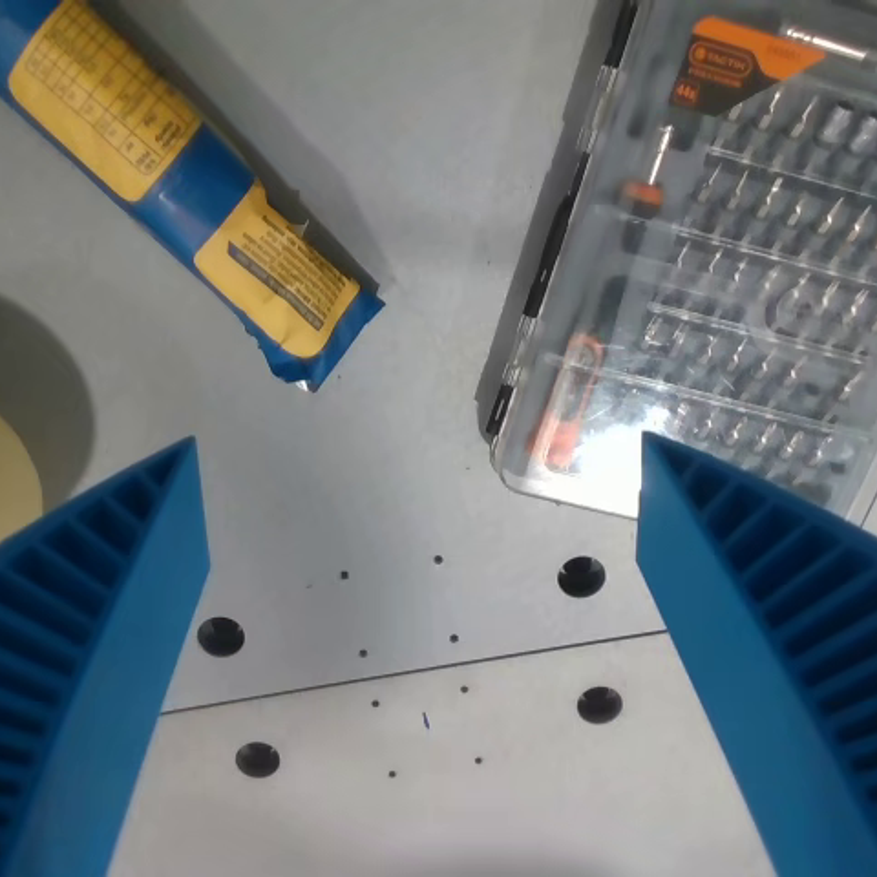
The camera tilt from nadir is 24°.
